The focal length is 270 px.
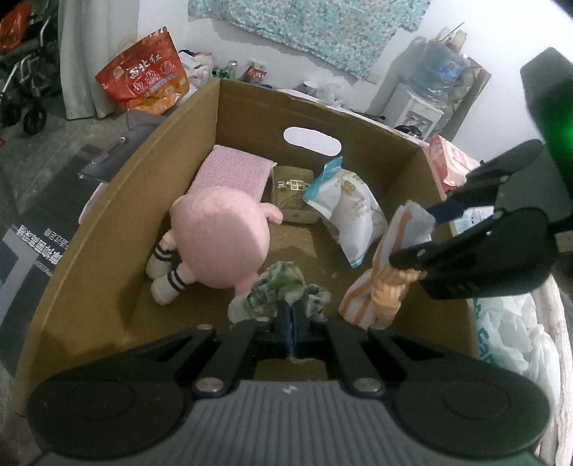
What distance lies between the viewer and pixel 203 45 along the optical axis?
1.372 m

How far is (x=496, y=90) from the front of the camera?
1.321 metres

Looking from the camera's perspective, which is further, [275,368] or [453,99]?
[453,99]

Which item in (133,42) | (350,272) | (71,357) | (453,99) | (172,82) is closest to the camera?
(71,357)

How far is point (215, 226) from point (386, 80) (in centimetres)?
187.9

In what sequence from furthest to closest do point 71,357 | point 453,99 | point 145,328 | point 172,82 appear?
1. point 453,99
2. point 172,82
3. point 145,328
4. point 71,357

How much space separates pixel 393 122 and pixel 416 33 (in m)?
0.687

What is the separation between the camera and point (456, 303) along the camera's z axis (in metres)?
0.191

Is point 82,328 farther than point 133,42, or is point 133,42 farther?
point 133,42

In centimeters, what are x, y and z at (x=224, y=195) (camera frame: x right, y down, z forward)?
(-5.4, -4.1, 21.3)

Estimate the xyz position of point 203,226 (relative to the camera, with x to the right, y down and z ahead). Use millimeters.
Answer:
(-68, -15, 205)

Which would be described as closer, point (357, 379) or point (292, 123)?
point (357, 379)

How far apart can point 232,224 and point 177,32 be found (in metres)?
1.788

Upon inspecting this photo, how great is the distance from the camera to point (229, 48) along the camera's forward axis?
55.34 inches

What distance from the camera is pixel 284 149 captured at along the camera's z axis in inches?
13.68

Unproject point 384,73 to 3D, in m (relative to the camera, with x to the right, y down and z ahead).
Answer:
(0.646, -1.180, 1.484)

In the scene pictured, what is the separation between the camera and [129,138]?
410 mm

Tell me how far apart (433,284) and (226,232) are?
153 millimetres

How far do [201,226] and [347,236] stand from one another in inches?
5.82

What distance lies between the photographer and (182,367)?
6.5cm

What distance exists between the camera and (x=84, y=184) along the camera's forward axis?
33.4 centimetres

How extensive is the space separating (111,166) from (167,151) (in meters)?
0.251

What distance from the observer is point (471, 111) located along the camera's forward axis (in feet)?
4.997
